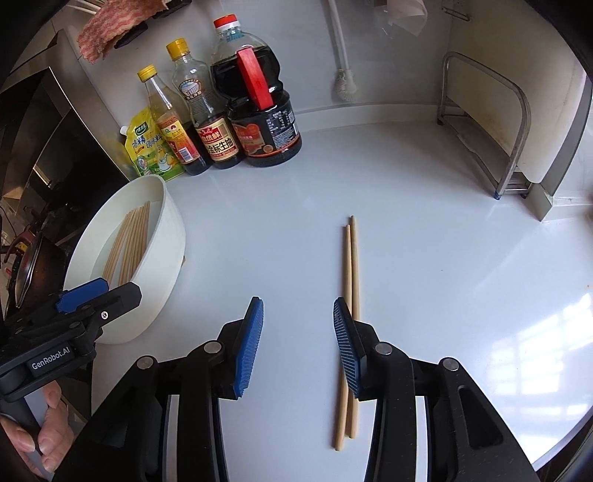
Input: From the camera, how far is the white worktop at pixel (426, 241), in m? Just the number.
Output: 0.230
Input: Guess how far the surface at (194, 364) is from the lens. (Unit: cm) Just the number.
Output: 6.6
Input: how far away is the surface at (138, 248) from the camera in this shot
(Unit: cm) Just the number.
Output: 29.6
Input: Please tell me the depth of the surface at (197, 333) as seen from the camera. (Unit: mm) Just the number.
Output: 234
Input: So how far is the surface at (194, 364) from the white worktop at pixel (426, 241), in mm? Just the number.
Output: 250
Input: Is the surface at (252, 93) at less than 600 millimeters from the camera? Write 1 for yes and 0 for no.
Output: 1
